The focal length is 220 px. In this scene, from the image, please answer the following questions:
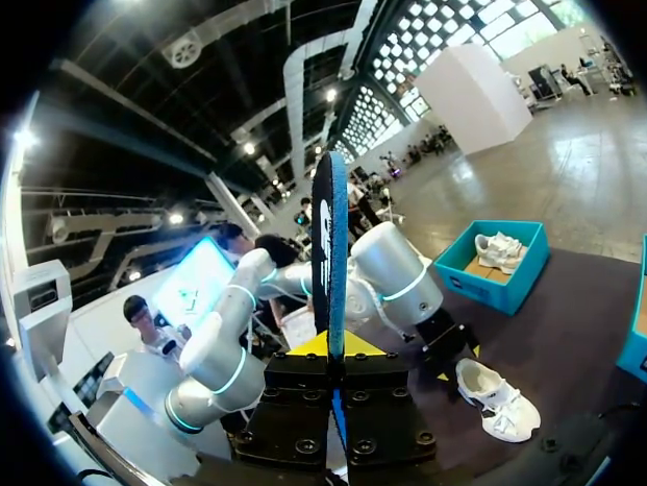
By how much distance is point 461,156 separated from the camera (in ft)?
17.773

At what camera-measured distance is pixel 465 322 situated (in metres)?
0.591

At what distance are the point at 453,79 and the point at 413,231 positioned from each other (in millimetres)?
4303

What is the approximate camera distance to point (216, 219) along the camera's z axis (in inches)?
268.26

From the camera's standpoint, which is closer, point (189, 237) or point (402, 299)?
point (402, 299)

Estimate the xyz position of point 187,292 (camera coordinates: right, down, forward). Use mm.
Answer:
(-1394, 483, 1875)

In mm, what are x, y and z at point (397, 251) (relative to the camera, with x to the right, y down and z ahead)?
(123, 14, 349)

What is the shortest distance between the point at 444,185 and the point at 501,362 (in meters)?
5.090

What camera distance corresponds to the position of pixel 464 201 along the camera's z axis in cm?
322.1

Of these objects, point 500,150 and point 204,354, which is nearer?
point 204,354

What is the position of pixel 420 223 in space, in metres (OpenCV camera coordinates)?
(1.819, -0.376, 3.839)

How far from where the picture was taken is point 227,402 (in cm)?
30.8

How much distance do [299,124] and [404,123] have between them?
3625 mm

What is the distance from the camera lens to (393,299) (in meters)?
0.355

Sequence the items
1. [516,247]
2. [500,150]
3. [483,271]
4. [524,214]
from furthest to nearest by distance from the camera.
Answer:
[500,150], [524,214], [483,271], [516,247]

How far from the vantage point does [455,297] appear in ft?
2.377

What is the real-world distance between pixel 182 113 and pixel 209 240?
430.7cm

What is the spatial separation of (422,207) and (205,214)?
6.393 m

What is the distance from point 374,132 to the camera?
288.11 inches

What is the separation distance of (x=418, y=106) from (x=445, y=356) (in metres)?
7.751

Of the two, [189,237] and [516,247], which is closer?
[516,247]

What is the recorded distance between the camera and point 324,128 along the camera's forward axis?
753.2 cm

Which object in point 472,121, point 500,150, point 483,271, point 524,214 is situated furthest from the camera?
point 472,121
